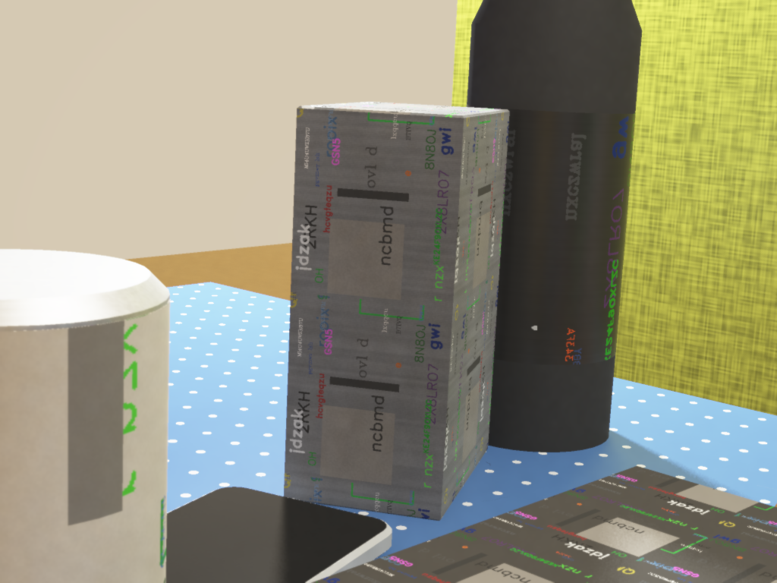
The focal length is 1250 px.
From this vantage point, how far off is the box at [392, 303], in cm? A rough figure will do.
About 45 centimeters.
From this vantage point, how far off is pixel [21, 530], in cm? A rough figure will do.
About 23 centimeters.
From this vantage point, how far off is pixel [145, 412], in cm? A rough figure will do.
About 24 centimeters.
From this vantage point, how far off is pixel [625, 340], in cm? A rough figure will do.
About 102 centimeters.
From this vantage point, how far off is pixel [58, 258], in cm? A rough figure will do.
About 27 centimeters.
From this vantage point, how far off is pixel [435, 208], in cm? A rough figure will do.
About 44 centimeters.
